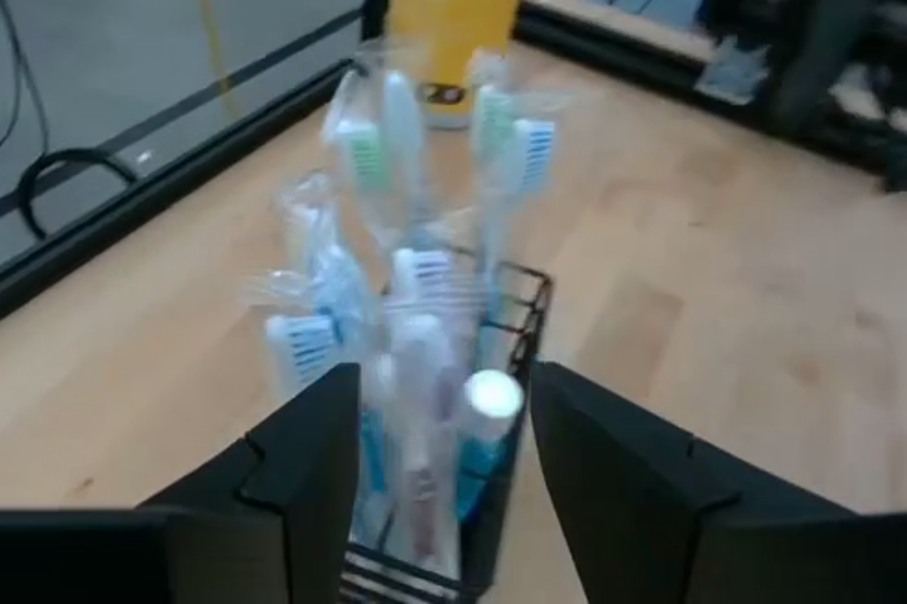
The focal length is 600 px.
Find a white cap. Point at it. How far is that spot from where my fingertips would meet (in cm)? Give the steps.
Where the fingertips would meet: pixel (443, 382), depth ≈ 11.0 cm
White cap: pixel (491, 389), depth ≈ 23.8 cm
Forward = object depth - fingertip depth = 23.8 - 11.0 = 12.8 cm
Right of the fingertips ≈ 3.1 cm
Down from the fingertips ≈ 2.5 cm
Distance = √(forward² + right² + down²) = √(12.8² + 3.1² + 2.5²) = 13.4 cm
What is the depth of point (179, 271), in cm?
39.9
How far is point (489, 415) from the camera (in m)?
0.230
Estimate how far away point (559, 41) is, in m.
0.656
